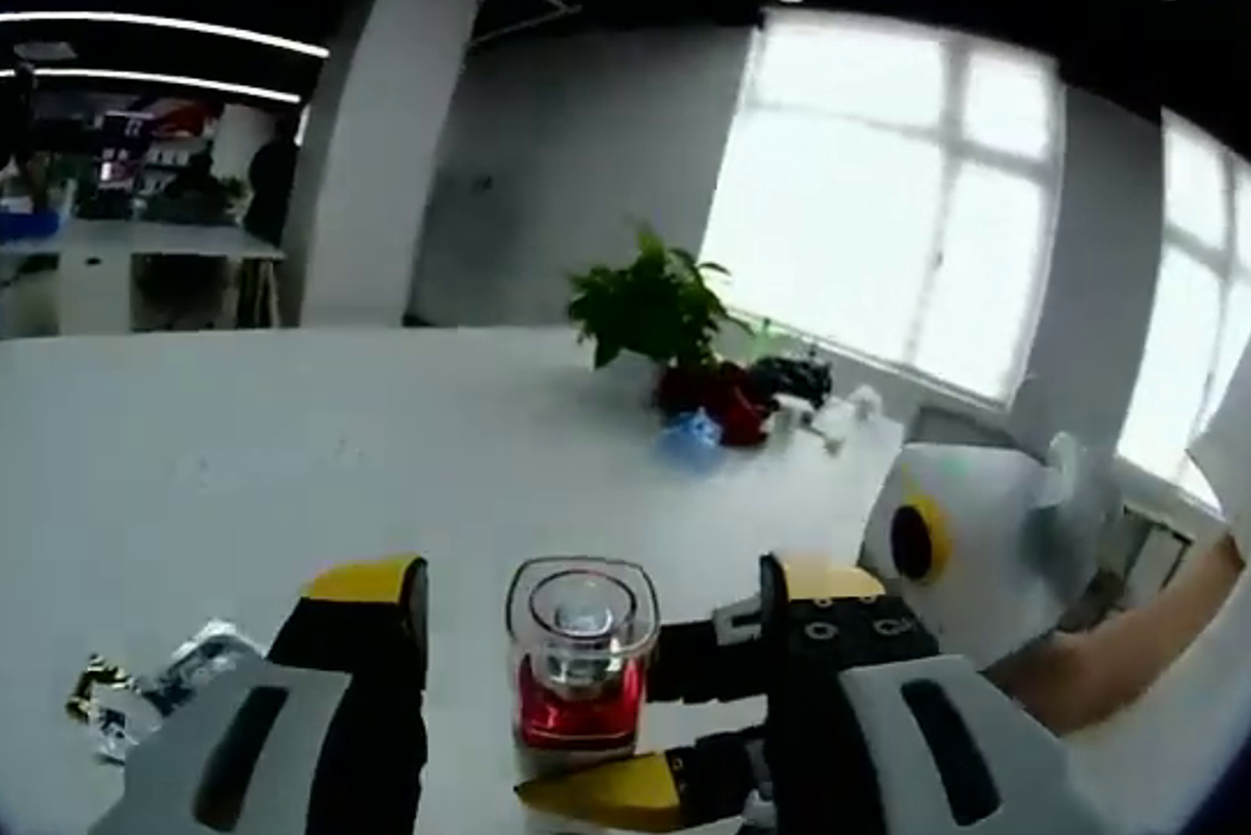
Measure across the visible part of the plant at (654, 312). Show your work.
Real size ≈ 25.7 cm
Endpoints: (623, 269), (694, 366)
Size in the image = √((694 - 623)² + (366 - 269)²) = 120 px
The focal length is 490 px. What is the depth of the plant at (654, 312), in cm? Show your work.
Depth = focal length · real size / size in the image = 490 · 25.7 / 120 = 104.9 cm
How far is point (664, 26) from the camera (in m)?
2.402
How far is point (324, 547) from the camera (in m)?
0.408
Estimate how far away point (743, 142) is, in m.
2.246
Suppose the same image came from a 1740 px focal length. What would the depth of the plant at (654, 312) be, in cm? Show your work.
Depth = focal length · real size / size in the image = 1740 · 25.7 / 120 = 372.6 cm
